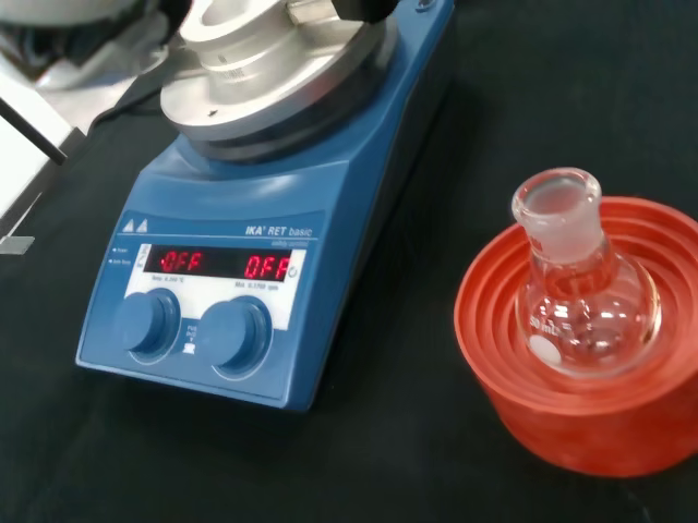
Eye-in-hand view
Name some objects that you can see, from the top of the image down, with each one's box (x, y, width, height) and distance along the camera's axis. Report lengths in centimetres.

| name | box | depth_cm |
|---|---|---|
| blue hotplate stirrer | [76, 0, 378, 411] | 33.9 |
| clear glass flask | [513, 168, 148, 209] | 22.8 |
| red flask stand | [455, 197, 243, 280] | 21.3 |

